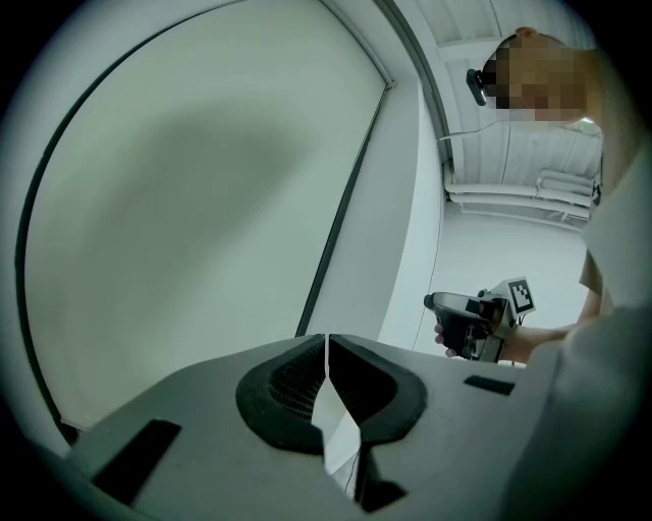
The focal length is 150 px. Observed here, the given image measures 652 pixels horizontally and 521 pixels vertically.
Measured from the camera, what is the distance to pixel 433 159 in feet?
2.29

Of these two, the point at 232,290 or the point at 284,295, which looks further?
the point at 284,295

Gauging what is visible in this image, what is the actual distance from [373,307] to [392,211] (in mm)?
276

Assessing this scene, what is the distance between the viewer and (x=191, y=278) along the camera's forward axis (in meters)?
0.24

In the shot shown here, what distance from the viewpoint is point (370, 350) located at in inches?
3.23

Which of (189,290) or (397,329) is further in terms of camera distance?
(397,329)

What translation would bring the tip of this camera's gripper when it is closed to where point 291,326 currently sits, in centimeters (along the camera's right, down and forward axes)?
(-11.5, 14.7, 33.1)

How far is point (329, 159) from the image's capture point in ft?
1.46

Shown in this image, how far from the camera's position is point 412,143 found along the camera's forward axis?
435 millimetres

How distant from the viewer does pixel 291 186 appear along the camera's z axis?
0.37 m

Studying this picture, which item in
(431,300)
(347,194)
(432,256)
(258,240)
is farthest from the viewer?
(432,256)

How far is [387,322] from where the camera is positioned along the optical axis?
0.34m

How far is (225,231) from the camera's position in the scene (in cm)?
27.8

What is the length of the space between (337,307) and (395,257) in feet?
0.70

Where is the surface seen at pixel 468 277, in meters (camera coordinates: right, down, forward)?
(1.515, 0.185, 1.321)

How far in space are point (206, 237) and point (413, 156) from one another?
0.62m

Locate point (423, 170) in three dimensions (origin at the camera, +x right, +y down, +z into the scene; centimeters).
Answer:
(34.2, -32.1, 45.4)

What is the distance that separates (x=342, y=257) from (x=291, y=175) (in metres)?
0.28

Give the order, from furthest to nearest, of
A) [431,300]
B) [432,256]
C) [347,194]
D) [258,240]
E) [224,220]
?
[432,256]
[347,194]
[258,240]
[224,220]
[431,300]

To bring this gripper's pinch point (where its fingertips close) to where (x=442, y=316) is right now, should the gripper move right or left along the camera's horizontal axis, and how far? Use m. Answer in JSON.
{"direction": "right", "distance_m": 0.181}

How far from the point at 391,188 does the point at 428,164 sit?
1.049 feet

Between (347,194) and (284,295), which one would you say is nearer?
(284,295)

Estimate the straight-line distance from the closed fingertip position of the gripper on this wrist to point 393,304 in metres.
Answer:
0.29

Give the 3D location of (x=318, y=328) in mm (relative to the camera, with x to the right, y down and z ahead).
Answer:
(-28, 212, 456)

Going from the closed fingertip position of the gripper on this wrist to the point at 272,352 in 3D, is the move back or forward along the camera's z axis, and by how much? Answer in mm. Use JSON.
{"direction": "back", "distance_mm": 27}

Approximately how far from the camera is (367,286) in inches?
15.66

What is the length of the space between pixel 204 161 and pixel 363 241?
1.427ft
